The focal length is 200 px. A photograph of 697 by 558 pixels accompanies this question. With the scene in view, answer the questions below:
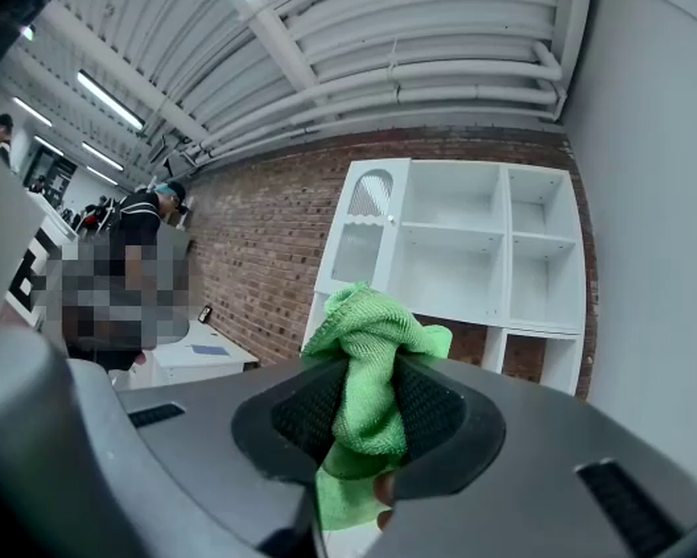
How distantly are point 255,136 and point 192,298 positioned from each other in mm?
1730

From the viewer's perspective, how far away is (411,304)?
0.905m

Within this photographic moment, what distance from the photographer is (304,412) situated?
0.244ft

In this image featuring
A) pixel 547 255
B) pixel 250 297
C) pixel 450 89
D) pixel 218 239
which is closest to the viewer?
pixel 547 255

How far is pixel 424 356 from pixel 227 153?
2760 millimetres

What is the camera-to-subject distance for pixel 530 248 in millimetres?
588

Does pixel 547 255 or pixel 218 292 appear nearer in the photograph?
pixel 547 255

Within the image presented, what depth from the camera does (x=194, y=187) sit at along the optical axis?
252.0 cm

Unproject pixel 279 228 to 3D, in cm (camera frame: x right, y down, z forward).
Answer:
(-52.6, -36.7, 145.0)

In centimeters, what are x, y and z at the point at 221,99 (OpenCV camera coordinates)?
(-149.4, -189.6, 152.4)

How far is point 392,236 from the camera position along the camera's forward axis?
0.718 metres

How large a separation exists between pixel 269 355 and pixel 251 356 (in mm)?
145

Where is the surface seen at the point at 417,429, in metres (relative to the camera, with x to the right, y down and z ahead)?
(0.031, 0.075, 0.084)

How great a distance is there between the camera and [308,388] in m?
0.075

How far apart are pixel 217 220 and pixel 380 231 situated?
1975mm

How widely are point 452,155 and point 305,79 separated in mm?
1279

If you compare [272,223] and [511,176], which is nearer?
[511,176]

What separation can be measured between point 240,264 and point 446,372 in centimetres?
176.3

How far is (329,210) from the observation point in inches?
50.59

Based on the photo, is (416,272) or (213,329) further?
(213,329)

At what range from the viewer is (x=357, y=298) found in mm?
102

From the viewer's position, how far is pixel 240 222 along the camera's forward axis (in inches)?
66.94

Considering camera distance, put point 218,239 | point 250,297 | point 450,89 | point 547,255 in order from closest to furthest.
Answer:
1. point 547,255
2. point 450,89
3. point 250,297
4. point 218,239
